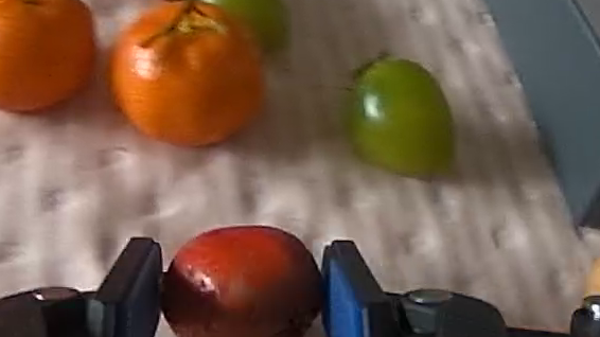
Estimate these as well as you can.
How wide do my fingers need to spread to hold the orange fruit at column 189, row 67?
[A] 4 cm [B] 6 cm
A
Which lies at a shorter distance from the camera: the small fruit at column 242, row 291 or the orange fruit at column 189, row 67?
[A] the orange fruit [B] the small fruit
B
